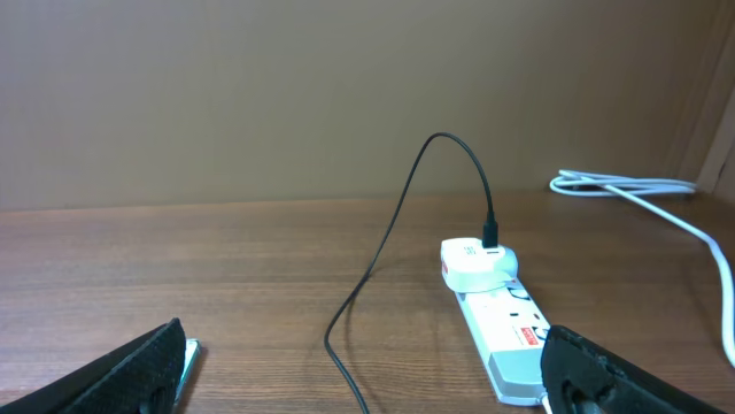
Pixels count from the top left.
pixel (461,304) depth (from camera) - 14.6 in.
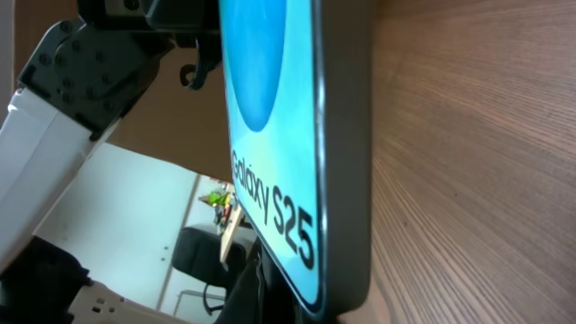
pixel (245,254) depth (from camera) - 98.6 in.
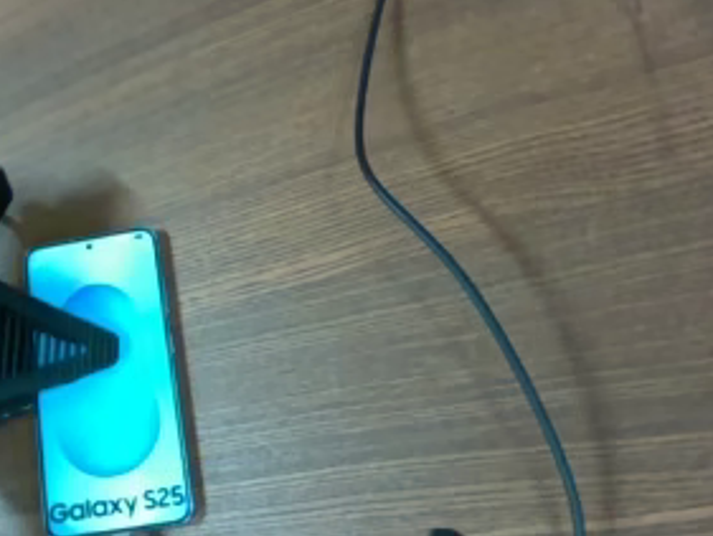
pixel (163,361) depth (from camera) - 15.1 in.
